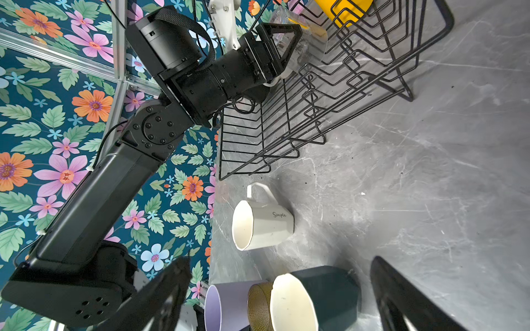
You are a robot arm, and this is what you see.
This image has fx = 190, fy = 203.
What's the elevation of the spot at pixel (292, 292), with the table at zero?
8.1 cm
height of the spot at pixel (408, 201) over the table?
0.0 cm
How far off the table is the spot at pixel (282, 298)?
9.4 cm
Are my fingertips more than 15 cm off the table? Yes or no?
Yes
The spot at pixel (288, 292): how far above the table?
8.7 cm
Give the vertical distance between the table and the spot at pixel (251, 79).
16.6 cm
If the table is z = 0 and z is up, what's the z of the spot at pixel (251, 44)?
18.7 cm
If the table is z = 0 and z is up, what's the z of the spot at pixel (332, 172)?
0.0 cm
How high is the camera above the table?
28.6 cm
